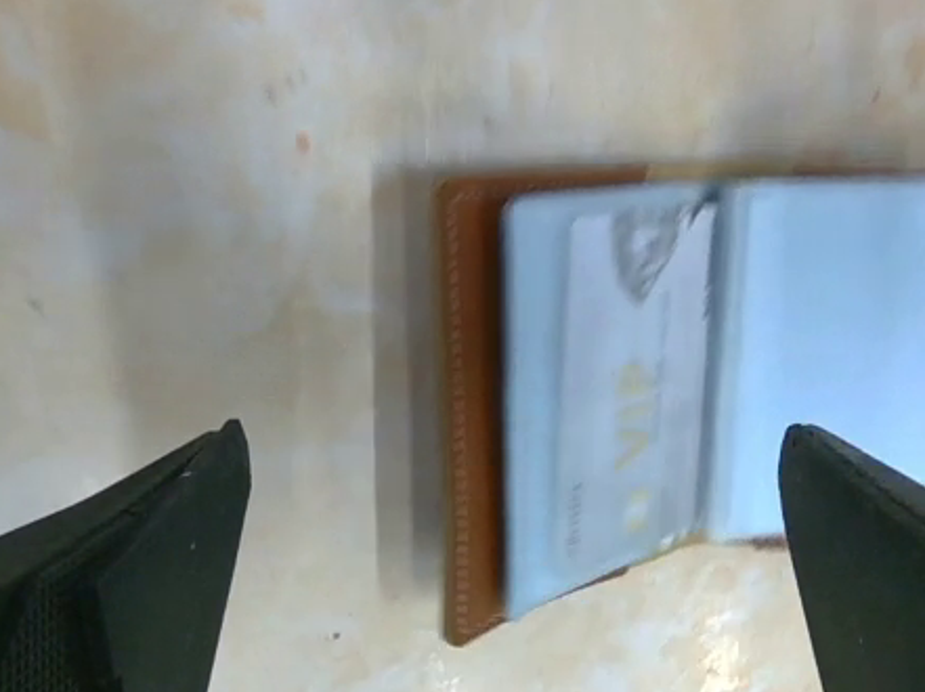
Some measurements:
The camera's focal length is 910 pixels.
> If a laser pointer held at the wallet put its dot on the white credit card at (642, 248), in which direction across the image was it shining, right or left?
left
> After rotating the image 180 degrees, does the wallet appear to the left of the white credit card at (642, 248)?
yes
